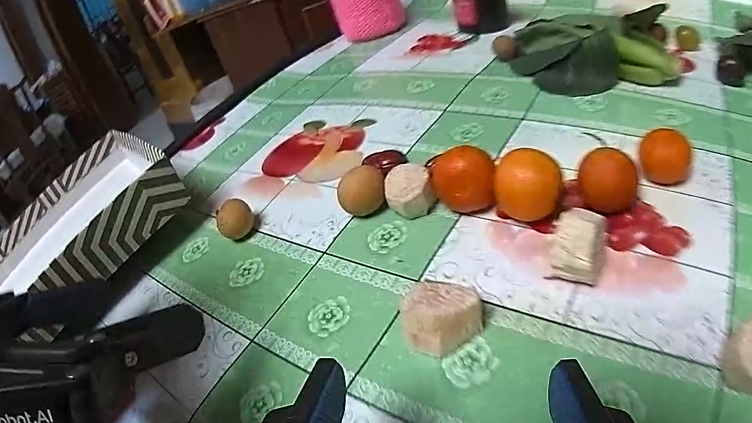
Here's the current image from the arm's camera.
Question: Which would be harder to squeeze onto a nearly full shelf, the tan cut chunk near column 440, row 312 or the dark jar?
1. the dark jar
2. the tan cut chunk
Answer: 1

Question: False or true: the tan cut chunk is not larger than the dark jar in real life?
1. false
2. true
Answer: 2

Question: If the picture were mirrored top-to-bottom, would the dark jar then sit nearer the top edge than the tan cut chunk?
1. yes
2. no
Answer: 2

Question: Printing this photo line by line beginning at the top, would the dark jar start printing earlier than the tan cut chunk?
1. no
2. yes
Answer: 2

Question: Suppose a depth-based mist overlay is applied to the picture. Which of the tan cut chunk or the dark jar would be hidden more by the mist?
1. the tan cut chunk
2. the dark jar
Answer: 2

